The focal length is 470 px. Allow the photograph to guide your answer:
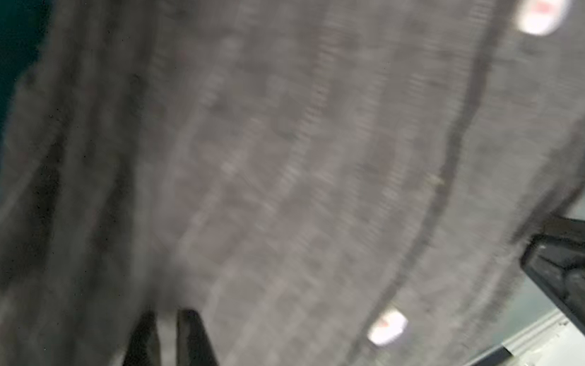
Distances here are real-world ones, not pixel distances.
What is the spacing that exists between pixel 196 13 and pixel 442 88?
0.07 m

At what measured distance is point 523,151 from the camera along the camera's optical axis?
16.5cm

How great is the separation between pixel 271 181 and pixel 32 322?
54mm

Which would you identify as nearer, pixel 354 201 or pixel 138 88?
pixel 138 88

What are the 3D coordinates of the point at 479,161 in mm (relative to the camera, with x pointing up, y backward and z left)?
(7, -146, -48)

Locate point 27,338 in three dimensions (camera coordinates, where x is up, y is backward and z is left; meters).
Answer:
(-0.029, -0.092, 0.053)

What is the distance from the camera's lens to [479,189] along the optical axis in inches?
6.24

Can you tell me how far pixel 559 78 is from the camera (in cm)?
15.3

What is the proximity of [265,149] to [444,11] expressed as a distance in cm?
4.4

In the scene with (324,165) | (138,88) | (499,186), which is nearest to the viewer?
(138,88)

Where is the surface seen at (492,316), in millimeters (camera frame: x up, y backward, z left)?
(-51, -253, -82)

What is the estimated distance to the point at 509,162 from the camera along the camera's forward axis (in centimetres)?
16.2

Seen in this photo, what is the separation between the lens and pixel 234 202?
9.2cm

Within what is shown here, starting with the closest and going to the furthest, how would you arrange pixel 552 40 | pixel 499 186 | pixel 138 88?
pixel 138 88
pixel 552 40
pixel 499 186

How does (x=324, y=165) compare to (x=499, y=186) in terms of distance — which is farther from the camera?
(x=499, y=186)

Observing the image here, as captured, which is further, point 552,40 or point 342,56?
point 552,40

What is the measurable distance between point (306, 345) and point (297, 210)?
0.05 metres

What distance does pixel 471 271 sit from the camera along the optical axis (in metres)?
0.20

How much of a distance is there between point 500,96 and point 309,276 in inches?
2.50

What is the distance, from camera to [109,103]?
0.07 meters

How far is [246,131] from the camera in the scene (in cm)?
8.5

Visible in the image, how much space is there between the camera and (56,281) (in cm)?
8.4

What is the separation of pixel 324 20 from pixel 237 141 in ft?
0.08
